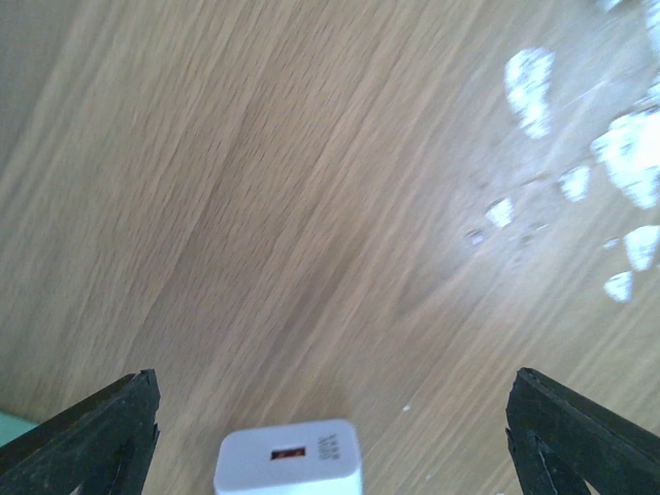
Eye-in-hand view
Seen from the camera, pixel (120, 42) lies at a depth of 114 millimetres.
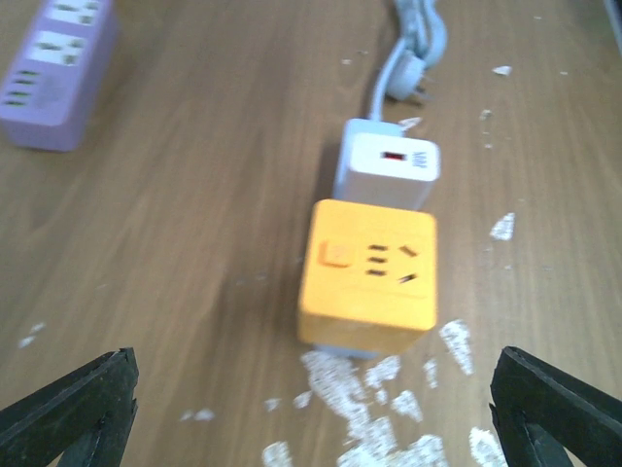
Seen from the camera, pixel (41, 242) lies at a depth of 268 millimetres.
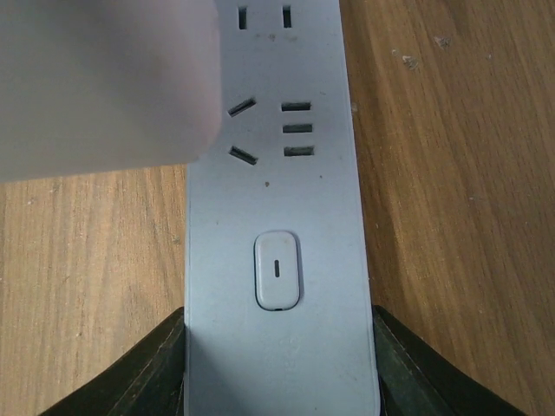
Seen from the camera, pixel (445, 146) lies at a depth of 115 millimetres.
